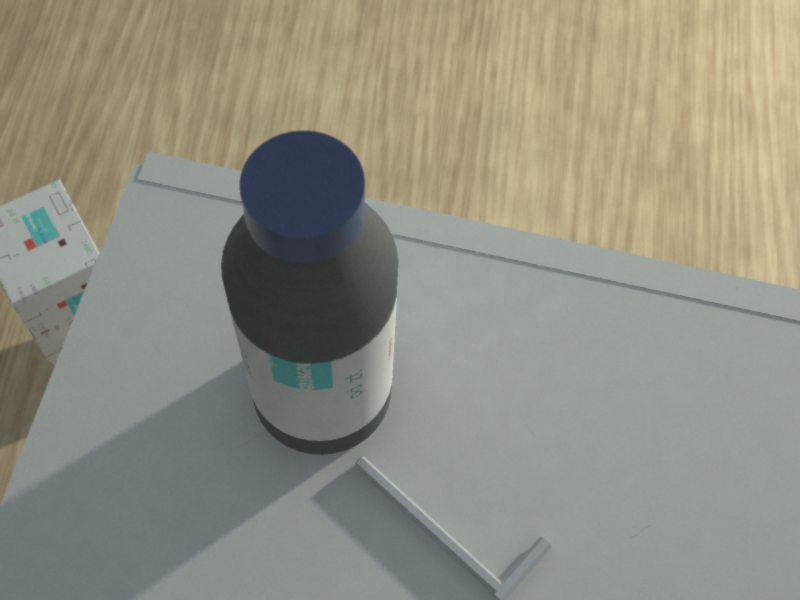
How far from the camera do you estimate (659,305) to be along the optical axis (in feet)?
1.338

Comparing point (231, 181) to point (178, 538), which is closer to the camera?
point (178, 538)

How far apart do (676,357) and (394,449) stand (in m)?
0.106

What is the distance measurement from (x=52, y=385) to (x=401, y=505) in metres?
0.128

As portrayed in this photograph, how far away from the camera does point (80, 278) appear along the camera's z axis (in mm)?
754

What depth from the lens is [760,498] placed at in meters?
0.378

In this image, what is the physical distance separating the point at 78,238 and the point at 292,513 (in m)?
0.440

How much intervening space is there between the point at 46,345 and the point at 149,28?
0.420 meters

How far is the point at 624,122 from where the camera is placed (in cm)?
106.5

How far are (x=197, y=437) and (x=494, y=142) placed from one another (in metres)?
0.715

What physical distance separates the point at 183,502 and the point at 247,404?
1.56 inches

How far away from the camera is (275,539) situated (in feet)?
1.205

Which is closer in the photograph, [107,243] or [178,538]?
[178,538]

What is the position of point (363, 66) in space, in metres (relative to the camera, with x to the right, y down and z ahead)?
(-0.035, -0.226, 1.085)

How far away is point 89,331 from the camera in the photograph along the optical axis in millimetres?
397

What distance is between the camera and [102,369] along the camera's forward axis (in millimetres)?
391

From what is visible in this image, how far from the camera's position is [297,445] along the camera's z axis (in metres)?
0.375

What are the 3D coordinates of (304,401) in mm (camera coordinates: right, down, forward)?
(-28, 30, 334)

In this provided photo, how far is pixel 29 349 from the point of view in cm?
94.8

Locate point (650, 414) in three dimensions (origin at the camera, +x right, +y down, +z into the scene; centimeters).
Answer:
(8.7, 4.0, 39.0)
